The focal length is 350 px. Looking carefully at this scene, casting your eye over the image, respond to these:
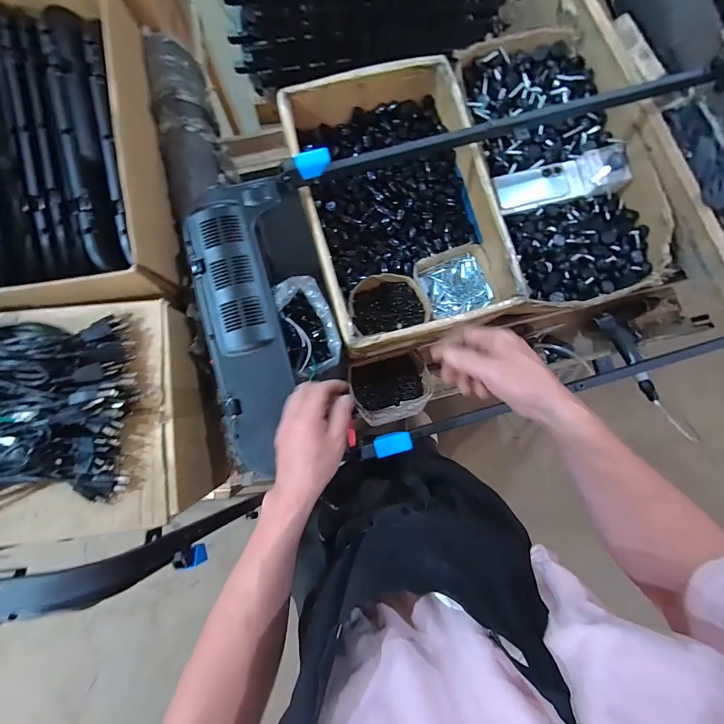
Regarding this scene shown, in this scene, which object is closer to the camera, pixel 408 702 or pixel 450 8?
pixel 408 702

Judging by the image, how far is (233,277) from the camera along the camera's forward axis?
555mm

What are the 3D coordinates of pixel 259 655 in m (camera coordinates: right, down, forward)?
(-0.106, 0.303, 0.362)

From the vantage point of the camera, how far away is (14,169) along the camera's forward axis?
51.8cm

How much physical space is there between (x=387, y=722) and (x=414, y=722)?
0.02 m

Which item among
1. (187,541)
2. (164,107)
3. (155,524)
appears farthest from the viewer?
(164,107)

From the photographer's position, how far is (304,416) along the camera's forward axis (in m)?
0.43

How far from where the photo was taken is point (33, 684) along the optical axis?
4.419 ft

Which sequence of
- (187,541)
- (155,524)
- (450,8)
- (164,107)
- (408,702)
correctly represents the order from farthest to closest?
(450,8), (164,107), (187,541), (155,524), (408,702)

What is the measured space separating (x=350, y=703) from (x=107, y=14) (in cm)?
96.0

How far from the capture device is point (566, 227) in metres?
0.78

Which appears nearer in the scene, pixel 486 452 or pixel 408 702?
pixel 408 702

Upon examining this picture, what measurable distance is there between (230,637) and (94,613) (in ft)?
5.23

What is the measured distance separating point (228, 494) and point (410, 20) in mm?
1774

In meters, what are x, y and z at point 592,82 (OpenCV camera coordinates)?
(0.517, -0.631, 0.783)

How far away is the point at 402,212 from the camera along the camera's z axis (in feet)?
2.57

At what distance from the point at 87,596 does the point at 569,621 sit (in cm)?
51.1

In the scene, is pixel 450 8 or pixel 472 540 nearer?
pixel 472 540

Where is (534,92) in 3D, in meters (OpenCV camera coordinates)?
(0.393, -0.618, 0.793)

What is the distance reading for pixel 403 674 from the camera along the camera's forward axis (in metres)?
0.26

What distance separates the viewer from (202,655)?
354mm

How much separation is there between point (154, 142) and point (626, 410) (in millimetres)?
1710

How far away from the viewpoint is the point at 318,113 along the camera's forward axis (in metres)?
0.72
